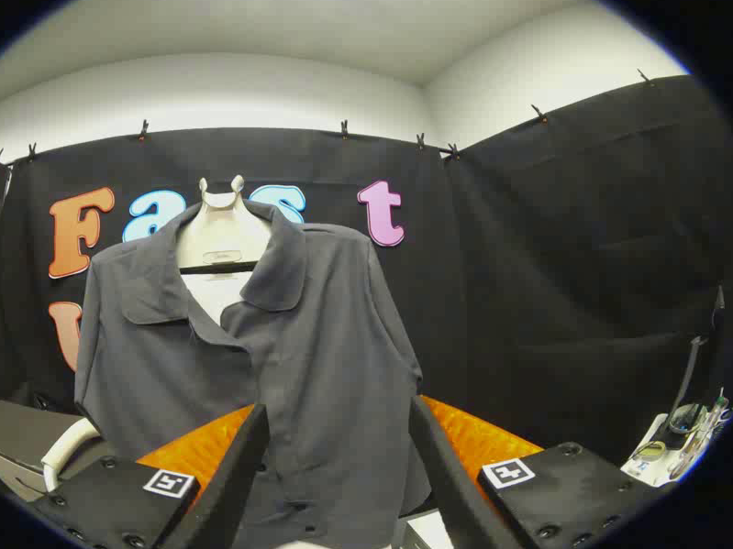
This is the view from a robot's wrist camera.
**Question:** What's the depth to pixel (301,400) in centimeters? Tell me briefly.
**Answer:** Around 31.5 cm.

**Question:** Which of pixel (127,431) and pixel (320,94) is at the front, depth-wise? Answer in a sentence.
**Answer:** That's pixel (127,431).

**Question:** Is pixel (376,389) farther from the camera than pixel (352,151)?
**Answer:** no

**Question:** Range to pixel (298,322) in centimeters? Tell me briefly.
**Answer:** Around 33.8 cm.

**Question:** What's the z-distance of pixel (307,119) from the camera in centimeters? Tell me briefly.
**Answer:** Looks like 118.9 cm.

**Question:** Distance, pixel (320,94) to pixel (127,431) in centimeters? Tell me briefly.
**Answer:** Roughly 166.1 cm.

